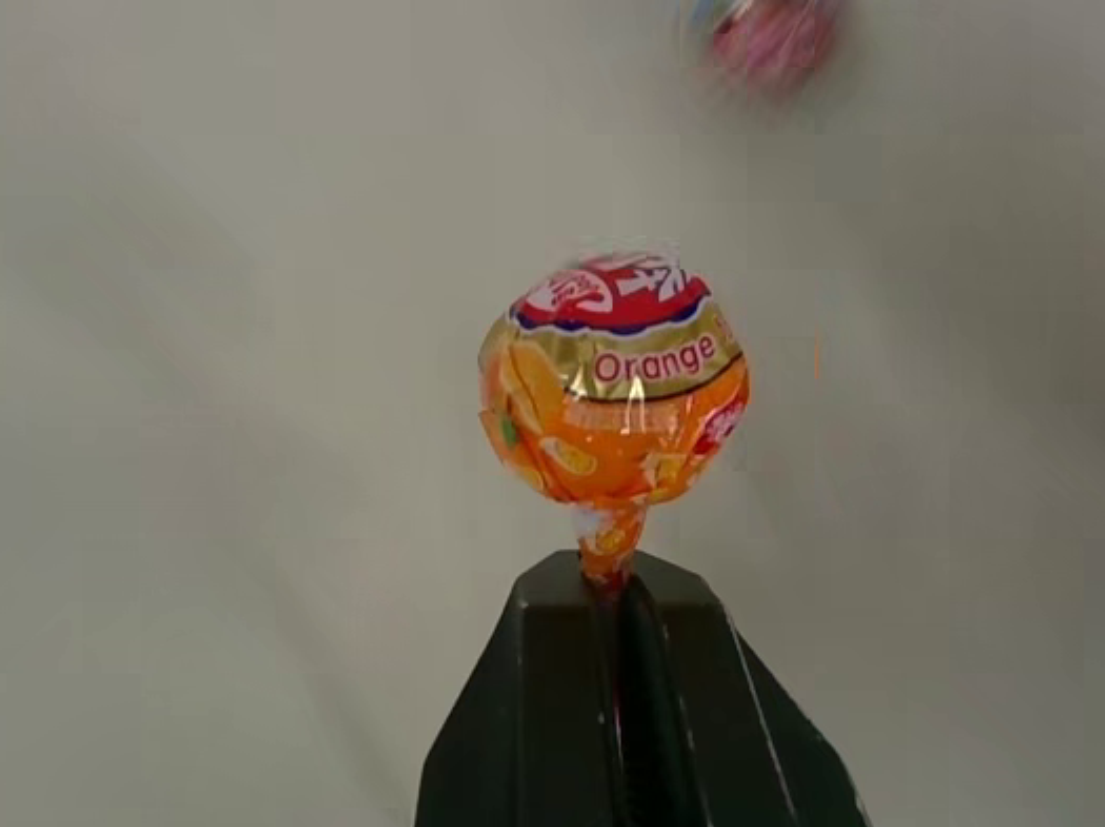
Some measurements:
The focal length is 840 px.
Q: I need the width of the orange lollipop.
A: roughly 2.7 centimeters
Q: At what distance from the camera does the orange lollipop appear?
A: roughly 7.9 centimeters
